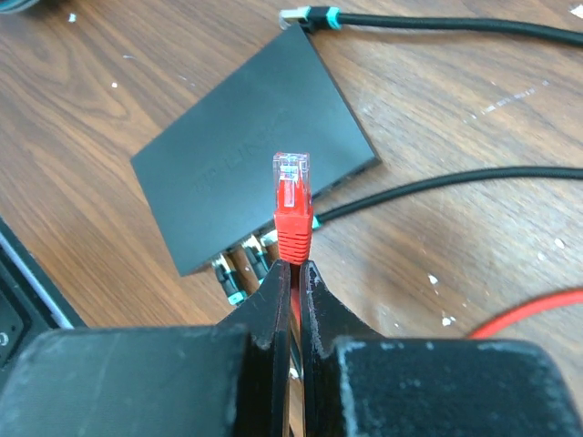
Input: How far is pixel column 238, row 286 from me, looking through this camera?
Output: 24.9 centimeters
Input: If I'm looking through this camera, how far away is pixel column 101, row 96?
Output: 31.7 centimeters
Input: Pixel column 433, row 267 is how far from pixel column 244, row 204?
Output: 12.3 centimeters
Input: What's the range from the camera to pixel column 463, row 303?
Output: 20.7 centimeters
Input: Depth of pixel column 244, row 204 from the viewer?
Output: 23.3 centimeters
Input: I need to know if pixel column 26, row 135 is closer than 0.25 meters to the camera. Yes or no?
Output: no
